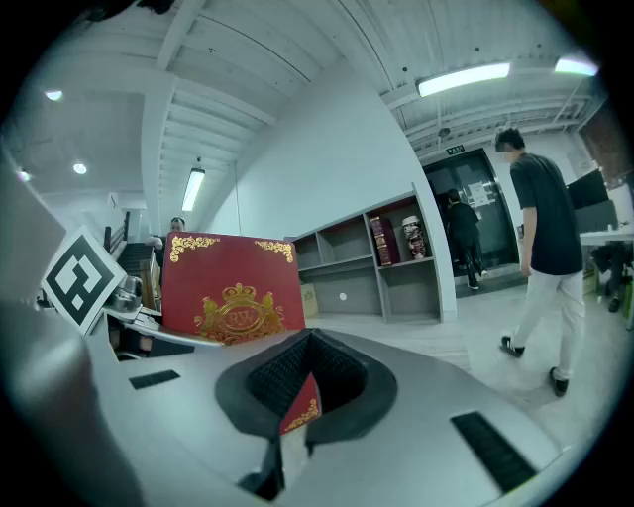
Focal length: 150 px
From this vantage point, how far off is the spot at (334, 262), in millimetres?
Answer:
Roughly 878 millimetres from the viewpoint.
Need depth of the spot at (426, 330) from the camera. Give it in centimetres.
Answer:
About 47.1 centimetres from the camera.
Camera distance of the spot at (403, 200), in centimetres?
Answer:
59.5 centimetres or so.
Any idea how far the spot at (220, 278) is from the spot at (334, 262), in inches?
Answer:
About 29.6 inches apart.
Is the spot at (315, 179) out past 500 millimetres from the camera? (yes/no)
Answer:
yes
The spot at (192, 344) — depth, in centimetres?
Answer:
I'd say 10.3 centimetres.
